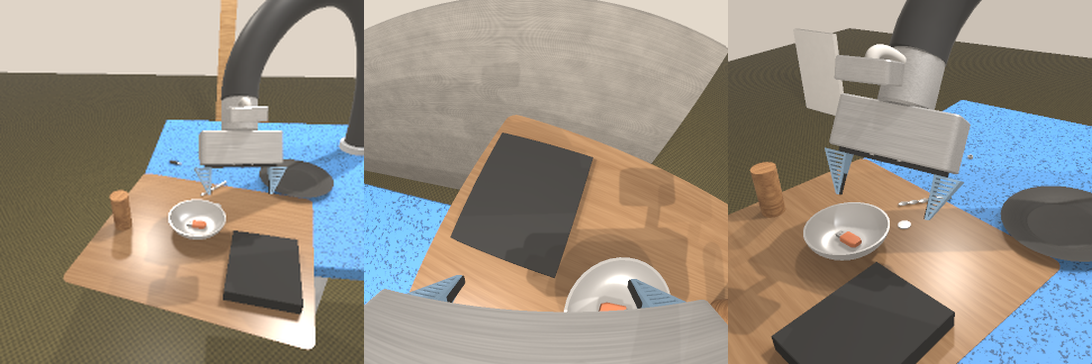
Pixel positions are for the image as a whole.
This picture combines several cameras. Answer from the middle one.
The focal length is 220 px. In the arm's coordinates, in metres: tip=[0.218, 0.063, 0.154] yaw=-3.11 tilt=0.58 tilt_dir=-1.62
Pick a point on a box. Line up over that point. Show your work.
Box: pixel (524, 203)
Spot straight below the gripper: (545, 284)
Gap right in the picture: about -0.025 m
Gap up in the picture: about 0.086 m
Picture right, in the arm's axes = (cos(yaw), sin(yaw)) = (cos(-3.11), sin(-3.11)) = (-1.000, -0.032)
Picture up, in the arm's axes = (-sin(yaw), cos(yaw)) = (0.032, -1.000)
Move = gap right * picture right + gap up * picture up = -0.025 * (-1.000, -0.032) + 0.086 * (0.032, -1.000) = (0.028, -0.085) m
Target = tip + move = (0.218, 0.063) + (0.028, -0.085) = (0.246, -0.022) m
Distance to move = sqrt(0.028^2 + (-0.085)^2) = 0.089 m
Already lined up (within 0.02 m)? 0.089 >= 0.02, so no
